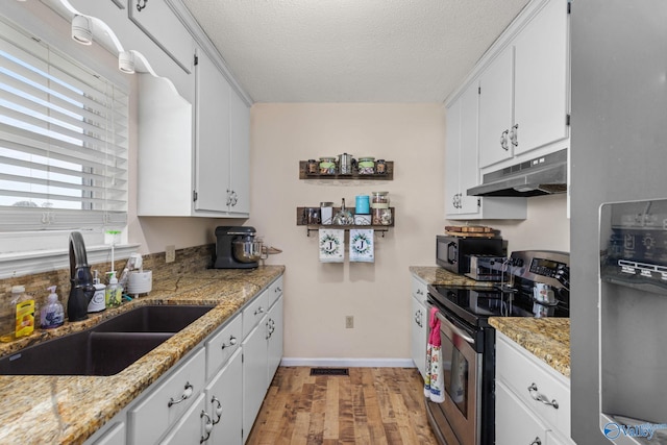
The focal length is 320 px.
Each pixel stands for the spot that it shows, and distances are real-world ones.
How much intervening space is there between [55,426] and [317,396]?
205 cm

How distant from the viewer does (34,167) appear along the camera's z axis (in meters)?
1.26

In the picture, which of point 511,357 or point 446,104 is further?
point 446,104

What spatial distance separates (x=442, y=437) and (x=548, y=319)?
3.15 feet

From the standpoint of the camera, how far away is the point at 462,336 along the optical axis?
1.51 metres

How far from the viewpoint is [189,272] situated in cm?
237

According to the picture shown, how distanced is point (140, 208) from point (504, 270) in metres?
2.26

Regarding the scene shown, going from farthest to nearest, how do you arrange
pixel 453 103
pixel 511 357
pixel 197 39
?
pixel 453 103
pixel 197 39
pixel 511 357

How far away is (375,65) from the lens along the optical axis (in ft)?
7.31

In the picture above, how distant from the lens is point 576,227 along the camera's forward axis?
2.06ft

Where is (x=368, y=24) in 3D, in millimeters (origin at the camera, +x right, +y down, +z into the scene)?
(192, -1087, 1774)

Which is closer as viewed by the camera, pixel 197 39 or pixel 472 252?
pixel 197 39

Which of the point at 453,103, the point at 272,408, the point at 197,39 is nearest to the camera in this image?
the point at 197,39

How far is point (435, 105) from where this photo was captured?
9.69ft

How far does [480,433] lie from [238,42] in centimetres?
241

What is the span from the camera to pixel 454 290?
1.99m

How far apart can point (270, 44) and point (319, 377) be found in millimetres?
2514

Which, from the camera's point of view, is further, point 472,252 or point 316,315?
point 316,315

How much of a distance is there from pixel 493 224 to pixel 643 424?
2.33 meters

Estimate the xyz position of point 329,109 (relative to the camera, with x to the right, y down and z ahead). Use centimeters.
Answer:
(-3, -103, 295)

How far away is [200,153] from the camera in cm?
190

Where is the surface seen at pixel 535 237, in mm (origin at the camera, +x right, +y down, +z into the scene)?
(1356, 98, 2174)

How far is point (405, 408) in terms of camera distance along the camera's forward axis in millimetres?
2283
